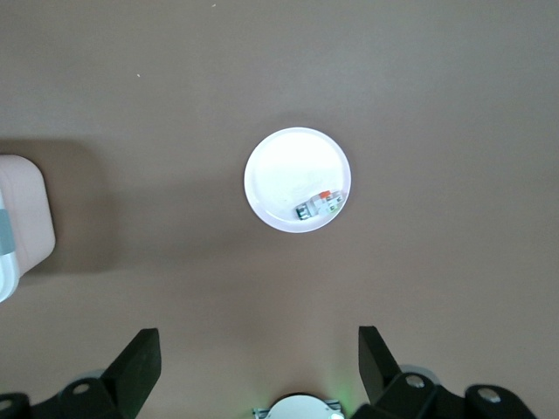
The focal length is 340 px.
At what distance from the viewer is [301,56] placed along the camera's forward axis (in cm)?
55.4

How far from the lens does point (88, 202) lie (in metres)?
0.616

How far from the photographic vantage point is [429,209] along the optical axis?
61.7 centimetres

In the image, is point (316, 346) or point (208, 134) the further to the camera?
point (316, 346)

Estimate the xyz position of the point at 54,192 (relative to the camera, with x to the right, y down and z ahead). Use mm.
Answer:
(-414, -34, 611)

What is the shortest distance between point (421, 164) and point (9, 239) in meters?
0.658

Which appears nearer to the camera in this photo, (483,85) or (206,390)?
(483,85)

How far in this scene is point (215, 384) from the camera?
71.3 cm

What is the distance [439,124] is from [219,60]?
15.30 inches

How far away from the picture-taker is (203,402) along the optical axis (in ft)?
2.379

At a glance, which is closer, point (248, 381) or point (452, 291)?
point (452, 291)

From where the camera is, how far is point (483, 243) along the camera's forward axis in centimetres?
63.2

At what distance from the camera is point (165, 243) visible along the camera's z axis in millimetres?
635

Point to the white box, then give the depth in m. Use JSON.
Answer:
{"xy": [17, 226], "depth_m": 0.509}

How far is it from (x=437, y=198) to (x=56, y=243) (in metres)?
0.715

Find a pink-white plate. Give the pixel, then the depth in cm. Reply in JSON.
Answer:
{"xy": [284, 170], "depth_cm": 59.8}

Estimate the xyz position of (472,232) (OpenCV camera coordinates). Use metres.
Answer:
(0.356, 0.041, 0.627)

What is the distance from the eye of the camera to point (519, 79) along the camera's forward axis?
56.1cm

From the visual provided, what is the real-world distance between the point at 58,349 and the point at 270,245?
0.498 meters
